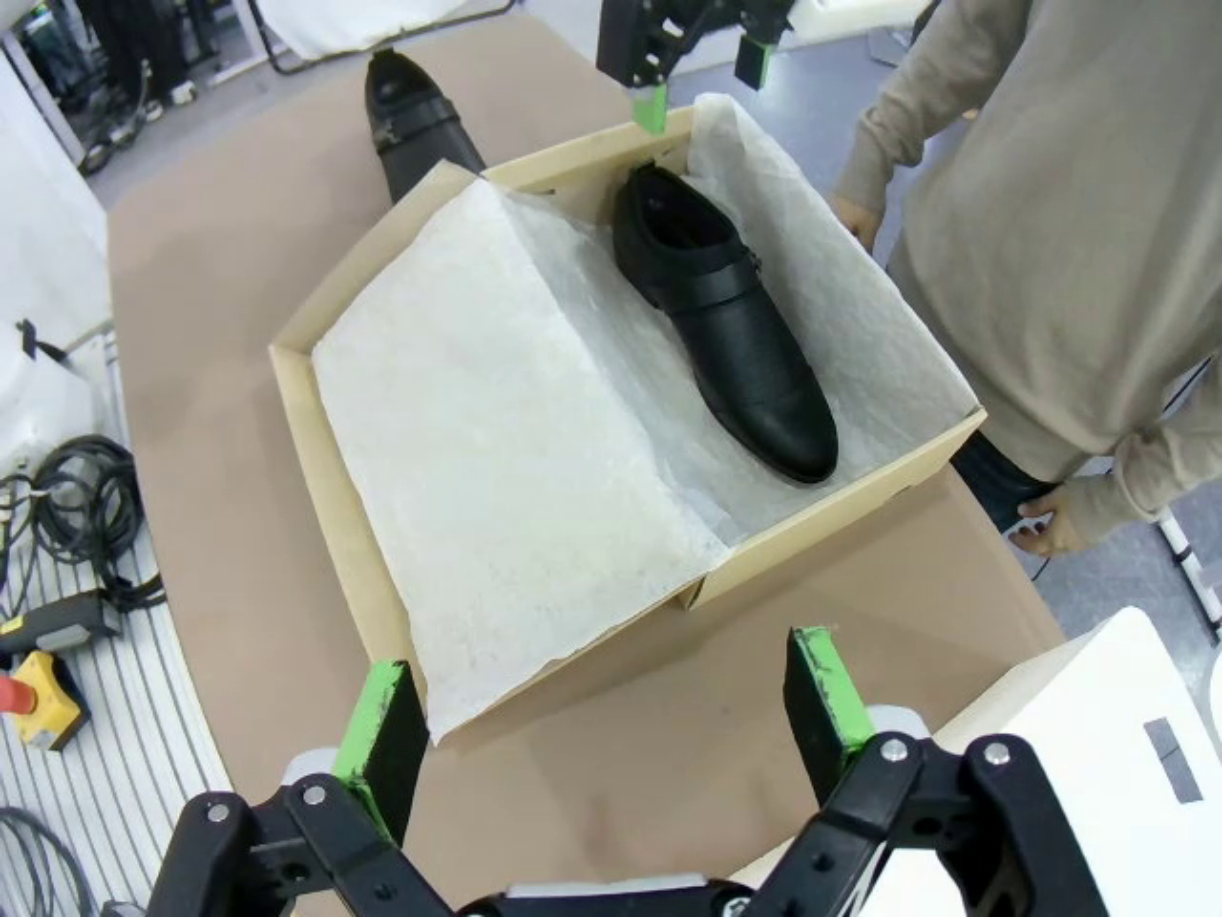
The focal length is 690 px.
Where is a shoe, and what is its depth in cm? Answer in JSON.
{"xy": [680, 253], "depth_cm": 46.3}
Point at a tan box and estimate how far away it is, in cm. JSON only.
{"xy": [579, 172], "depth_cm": 50.5}
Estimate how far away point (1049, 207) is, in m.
0.452
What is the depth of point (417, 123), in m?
0.550
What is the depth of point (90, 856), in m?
0.482
